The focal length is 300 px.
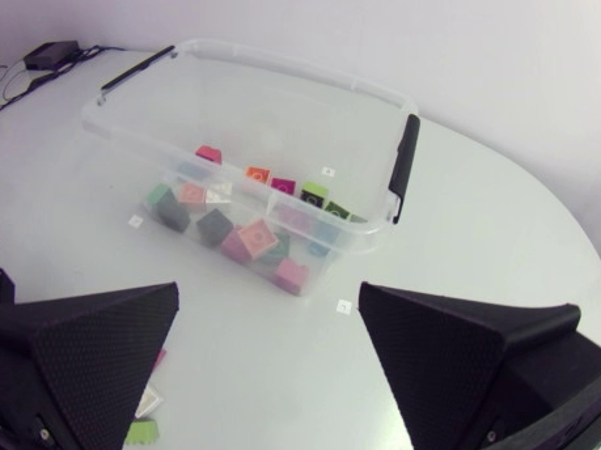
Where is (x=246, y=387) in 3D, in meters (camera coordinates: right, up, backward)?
(-0.050, -0.162, -0.261)

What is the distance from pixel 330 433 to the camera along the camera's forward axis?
9.57 inches

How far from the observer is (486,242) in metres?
0.41

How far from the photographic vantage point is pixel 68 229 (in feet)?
1.06

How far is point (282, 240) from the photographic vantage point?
0.23m

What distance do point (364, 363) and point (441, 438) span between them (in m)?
0.26

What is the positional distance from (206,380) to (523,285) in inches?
18.22

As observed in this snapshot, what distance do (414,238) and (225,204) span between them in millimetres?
274

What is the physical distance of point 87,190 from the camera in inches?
14.29

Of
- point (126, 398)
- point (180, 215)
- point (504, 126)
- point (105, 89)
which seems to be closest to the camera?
point (126, 398)

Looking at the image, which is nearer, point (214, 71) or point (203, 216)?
point (203, 216)

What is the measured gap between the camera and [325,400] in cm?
26.3

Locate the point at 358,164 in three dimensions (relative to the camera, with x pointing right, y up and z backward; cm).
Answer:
(6.7, 6.9, -33.4)

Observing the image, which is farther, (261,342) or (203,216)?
(261,342)

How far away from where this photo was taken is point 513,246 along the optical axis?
16.13 inches

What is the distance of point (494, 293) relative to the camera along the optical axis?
0.36 metres

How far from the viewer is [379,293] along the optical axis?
9.3 cm

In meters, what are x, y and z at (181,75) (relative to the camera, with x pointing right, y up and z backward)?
(-0.141, 0.182, -0.306)

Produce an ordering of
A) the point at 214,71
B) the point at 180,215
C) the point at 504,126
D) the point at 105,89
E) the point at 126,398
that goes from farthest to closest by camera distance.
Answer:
the point at 504,126
the point at 214,71
the point at 180,215
the point at 105,89
the point at 126,398

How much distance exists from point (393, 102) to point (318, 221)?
0.18 meters

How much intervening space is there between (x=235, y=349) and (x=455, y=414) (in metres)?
0.27

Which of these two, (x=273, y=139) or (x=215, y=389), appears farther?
(x=273, y=139)

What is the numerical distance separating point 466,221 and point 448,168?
11.9 cm
